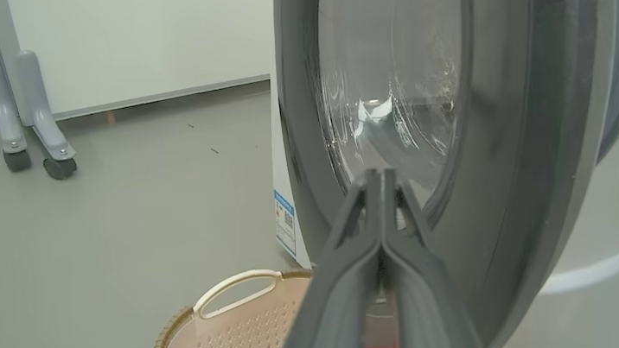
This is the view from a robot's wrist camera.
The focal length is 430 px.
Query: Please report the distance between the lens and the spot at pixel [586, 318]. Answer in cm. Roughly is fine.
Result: 29 centimetres.
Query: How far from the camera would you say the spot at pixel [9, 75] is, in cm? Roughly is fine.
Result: 101 centimetres.
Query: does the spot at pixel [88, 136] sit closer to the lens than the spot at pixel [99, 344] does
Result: No.
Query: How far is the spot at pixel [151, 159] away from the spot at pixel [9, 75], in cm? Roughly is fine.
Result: 34 centimetres.
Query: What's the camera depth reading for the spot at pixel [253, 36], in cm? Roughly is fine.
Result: 125 centimetres.
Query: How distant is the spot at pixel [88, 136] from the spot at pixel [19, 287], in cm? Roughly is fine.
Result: 59 centimetres.
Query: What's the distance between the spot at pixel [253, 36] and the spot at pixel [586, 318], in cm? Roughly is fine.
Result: 114 centimetres.
